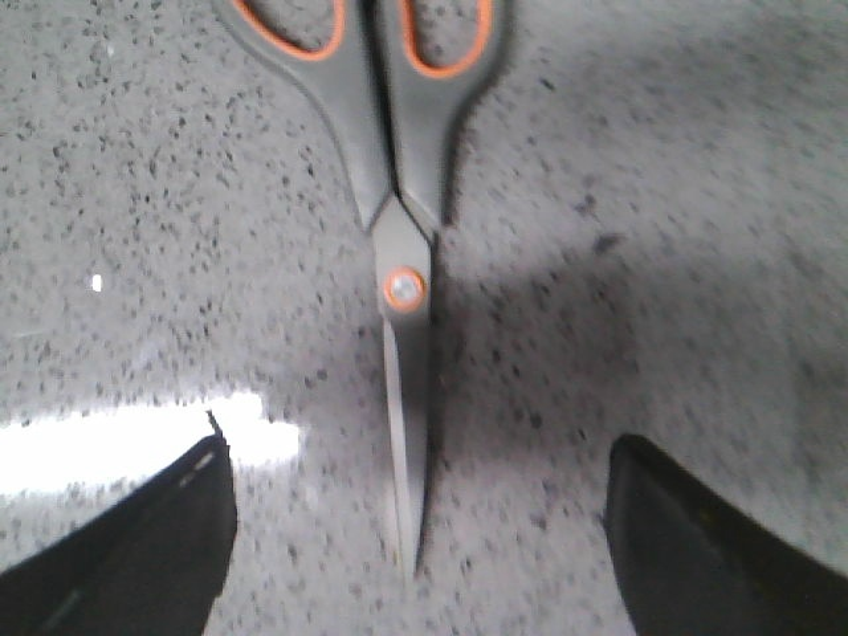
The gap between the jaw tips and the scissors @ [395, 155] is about 9.2 cm.
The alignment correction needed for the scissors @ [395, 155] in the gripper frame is 0.8 cm left and 4.7 cm up.
